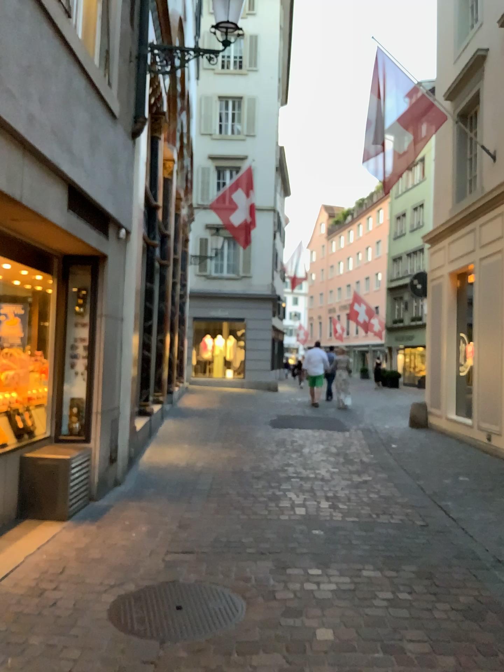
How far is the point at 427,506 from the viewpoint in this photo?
4.90 m

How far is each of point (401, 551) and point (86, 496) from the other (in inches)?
107

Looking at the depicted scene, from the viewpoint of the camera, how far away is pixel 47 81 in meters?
3.51

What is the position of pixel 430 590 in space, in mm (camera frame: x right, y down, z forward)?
(1022, 1490, 3209)

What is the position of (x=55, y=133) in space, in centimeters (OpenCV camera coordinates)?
(-127, -126, 366)

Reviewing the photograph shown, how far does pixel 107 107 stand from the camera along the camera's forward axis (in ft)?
16.0

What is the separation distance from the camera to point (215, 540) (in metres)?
3.96

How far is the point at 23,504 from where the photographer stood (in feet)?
14.4

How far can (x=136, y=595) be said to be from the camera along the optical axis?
3.10 m

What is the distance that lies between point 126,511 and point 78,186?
2579 millimetres

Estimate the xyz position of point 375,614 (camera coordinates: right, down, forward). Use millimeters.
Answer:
(641, 1470, 2904)

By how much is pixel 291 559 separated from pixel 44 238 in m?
2.95

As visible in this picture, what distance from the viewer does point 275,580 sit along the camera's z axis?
331 cm

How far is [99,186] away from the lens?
4.66 metres

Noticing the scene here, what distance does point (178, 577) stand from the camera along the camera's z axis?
3.35 metres

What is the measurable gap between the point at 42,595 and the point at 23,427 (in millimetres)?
1808
